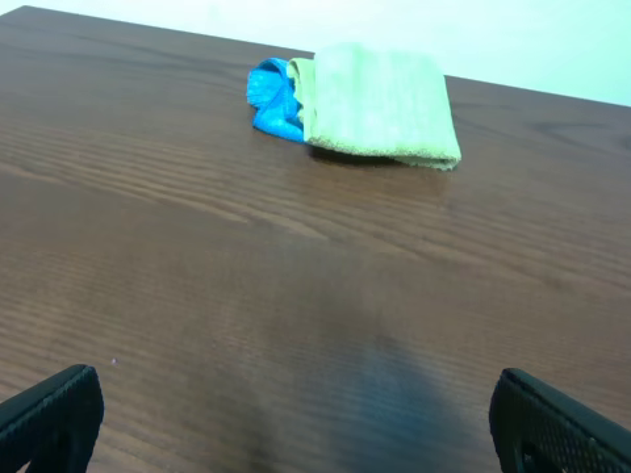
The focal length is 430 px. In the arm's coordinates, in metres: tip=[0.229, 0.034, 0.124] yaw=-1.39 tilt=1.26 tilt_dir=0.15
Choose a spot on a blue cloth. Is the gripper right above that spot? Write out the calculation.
Blue cloth: pixel (270, 92)
Where the gripper would land: below the picture
Error right in the picture ≈ -0.013 m
Error up in the picture ≈ 0.370 m
Picture right, in the arm's axes = (cos(yaw), sin(yaw)) = (cos(-1.39), sin(-1.39)) = (0.180, -0.984)
Picture up, in the arm's axes = (-sin(yaw), cos(yaw)) = (0.984, 0.180)
Move = error right × picture right + error up × picture up = -0.013 × (0.180, -0.984) + 0.370 × (0.984, 0.180) = (0.362, 0.079) m
Target = tip + move = (0.229, 0.034) + (0.362, 0.079) = (0.591, 0.113) m
Length of the move = √(0.362² + 0.079²) = 0.371 m
Lined up (within 0.02 m)? 0.371 ≥ 0.02, so no
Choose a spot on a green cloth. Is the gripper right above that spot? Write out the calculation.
Green cloth: pixel (370, 92)
Where the gripper would land: below the picture
Error right in the picture ≈ 0.079 m
Error up in the picture ≈ 0.326 m
Picture right, in the arm's axes = (cos(yaw), sin(yaw)) = (cos(-1.39), sin(-1.39)) = (0.180, -0.984)
Picture up, in the arm's axes = (-sin(yaw), cos(yaw)) = (0.984, 0.180)
Move = error right × picture right + error up × picture up = 0.079 × (0.180, -0.984) + 0.326 × (0.984, 0.180) = (0.335, -0.019) m
Target = tip + move = (0.229, 0.034) + (0.335, -0.019) = (0.564, 0.015) m
Length of the move = √(0.335² + (-0.019)²) = 0.336 m
Lined up (within 0.02 m)? 0.336 ≥ 0.02, so no
